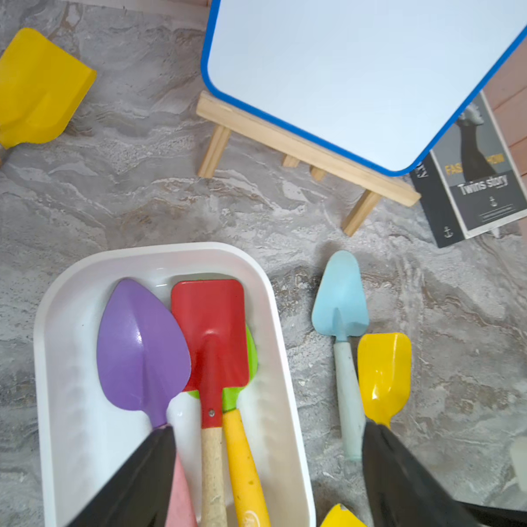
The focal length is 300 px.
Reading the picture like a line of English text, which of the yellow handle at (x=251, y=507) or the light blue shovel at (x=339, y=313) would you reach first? the yellow handle
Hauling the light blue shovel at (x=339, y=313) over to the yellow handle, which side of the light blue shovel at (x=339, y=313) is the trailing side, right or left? right
